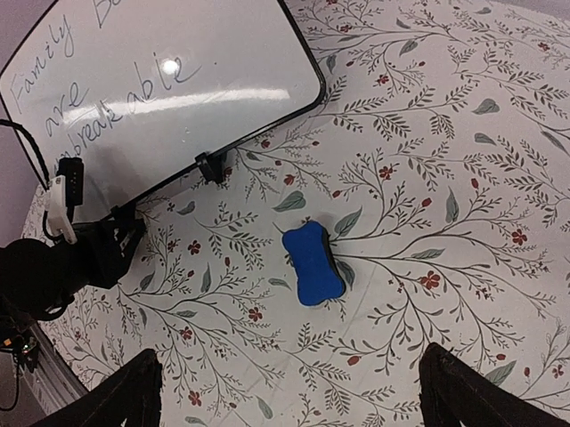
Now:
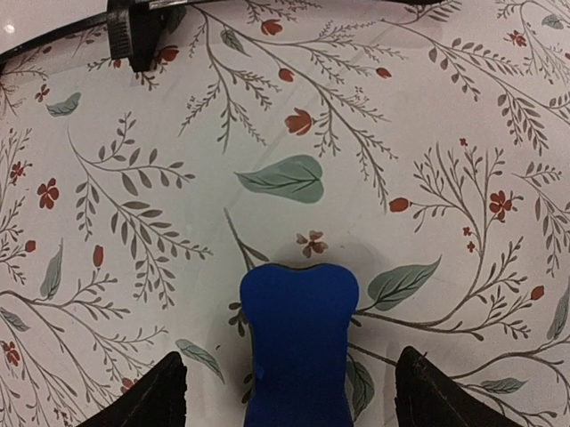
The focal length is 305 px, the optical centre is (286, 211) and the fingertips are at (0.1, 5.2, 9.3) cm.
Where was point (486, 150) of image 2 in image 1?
[371, 152]
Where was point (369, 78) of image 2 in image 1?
[310, 149]
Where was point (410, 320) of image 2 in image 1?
[357, 236]
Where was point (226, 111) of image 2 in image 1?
[261, 187]
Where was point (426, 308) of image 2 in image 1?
[362, 229]
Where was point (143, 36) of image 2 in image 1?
[215, 168]
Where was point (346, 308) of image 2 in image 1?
[320, 234]
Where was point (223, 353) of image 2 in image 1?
[287, 277]
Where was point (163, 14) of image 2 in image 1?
[218, 155]
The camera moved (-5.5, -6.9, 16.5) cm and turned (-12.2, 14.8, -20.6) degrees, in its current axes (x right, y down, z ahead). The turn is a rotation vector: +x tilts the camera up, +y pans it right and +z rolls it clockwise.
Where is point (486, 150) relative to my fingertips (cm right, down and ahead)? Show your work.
In image 1: (371, 152)
Lens distortion: too large to triangulate
Depth ~ 11.7 cm
Right of the camera ~ 9.2 cm
Down from the camera ~ -2.8 cm
From the fingertips = (right, down, depth) - fingertips = (9.2, -2.8, 11.7) - (0.1, 5.2, 9.3) = (9.1, -8.0, 2.4) cm
Would the fingertips close on that exact spot? no
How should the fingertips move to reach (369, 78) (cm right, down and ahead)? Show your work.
In image 1: (310, 149)
Lens distortion: noticeable, but triangulation still works here
Corrected for the turn = (310, 149) rotated by (12.2, -14.8, 20.6) degrees = (265, 77)
Disparity in x = 265 - 369 = -104 px
Pixels from centre = 265 - 286 = -21 px
Depth = (focal length * move right - pixels from centre * move ahead) / disparity = (305 * (-5.5) - (-21) * 16.5) / (-104) = (-1677.5 - (-346.5)) / (-104) = -1331 / (-104) = 12.8 cm
Right of the camera ~ 3.8 cm
Down from the camera ~ -6.2 cm
From the fingertips = (right, down, depth) - fingertips = (3.8, -6.2, 12.8) - (0.1, 5.2, 9.3) = (3.7, -11.4, 3.5) cm
Would the fingertips close on that exact spot? no
